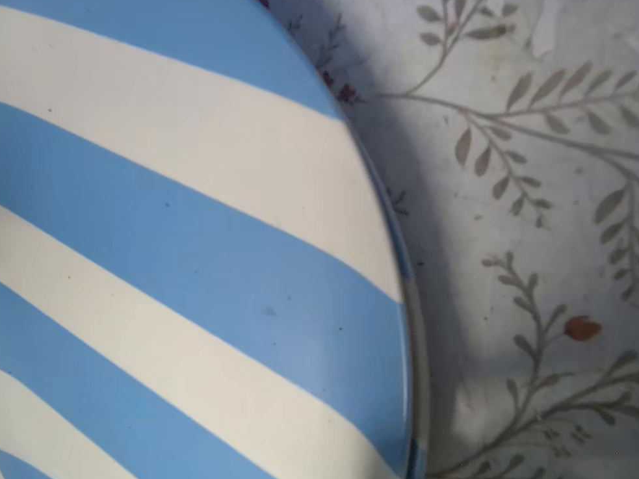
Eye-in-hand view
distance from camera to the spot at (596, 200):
8.1 cm
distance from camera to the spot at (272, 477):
12.0 cm
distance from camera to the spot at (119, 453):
15.6 cm
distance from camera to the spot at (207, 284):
12.5 cm
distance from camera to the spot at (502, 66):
8.9 cm
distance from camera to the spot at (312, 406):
10.9 cm
